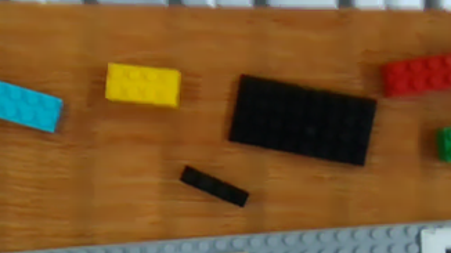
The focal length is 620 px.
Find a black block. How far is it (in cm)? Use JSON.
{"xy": [295, 119], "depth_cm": 28.3}
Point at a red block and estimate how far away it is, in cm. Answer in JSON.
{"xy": [446, 72], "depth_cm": 27.7}
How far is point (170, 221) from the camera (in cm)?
29.2
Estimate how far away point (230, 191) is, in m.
0.283
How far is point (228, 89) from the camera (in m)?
0.289
